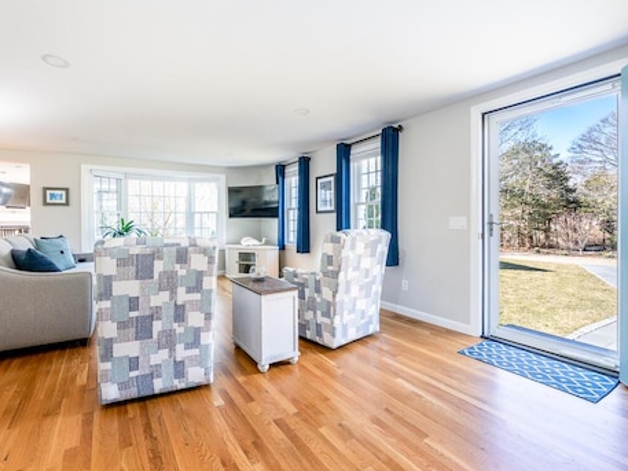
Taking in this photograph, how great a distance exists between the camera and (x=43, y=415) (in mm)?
1679

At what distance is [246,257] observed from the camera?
617 cm

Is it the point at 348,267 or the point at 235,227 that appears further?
the point at 235,227

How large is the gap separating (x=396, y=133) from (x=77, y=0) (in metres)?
3.20

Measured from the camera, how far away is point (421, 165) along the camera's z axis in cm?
374

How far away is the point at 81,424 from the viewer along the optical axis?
1625mm

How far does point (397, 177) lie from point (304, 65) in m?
1.93

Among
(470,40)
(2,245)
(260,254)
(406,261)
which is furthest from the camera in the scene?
(260,254)

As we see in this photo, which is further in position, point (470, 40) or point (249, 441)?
point (470, 40)

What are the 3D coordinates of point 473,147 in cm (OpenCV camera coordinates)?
(148, -84, 327)

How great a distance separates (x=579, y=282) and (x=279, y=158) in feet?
14.6

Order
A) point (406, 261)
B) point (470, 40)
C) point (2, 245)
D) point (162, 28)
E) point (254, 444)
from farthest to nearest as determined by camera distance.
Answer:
point (406, 261), point (2, 245), point (470, 40), point (162, 28), point (254, 444)

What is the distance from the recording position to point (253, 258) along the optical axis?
6.14m

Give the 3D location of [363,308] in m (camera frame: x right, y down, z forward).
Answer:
(0.43, 0.67, 3.09)

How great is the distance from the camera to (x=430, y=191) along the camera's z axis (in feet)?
12.0

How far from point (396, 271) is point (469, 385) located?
1.84 metres

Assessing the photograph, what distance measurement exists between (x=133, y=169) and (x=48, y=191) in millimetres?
1379

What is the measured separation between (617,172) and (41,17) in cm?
402

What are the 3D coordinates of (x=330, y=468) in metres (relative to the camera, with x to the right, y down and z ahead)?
(0.06, 1.03, 1.46)

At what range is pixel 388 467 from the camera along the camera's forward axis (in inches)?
58.9

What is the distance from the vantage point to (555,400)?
217cm

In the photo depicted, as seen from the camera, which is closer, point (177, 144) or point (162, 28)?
point (162, 28)

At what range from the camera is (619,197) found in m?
2.53
